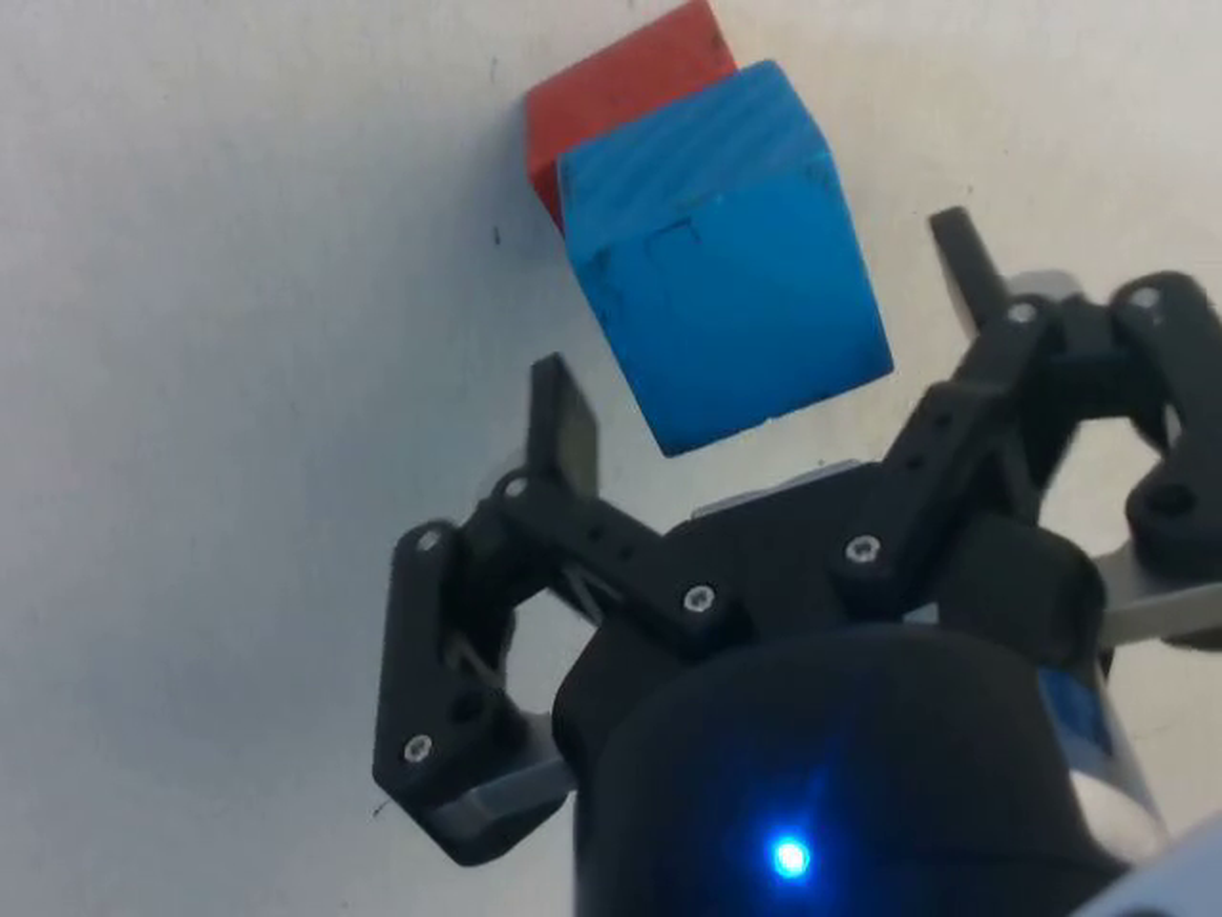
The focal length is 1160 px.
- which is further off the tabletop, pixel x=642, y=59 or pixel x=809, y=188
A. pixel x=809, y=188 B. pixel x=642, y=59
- A. pixel x=809, y=188
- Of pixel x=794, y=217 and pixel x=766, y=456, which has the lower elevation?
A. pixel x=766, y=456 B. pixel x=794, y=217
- A. pixel x=766, y=456
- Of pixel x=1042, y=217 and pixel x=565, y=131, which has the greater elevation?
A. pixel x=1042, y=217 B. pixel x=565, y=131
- B. pixel x=565, y=131
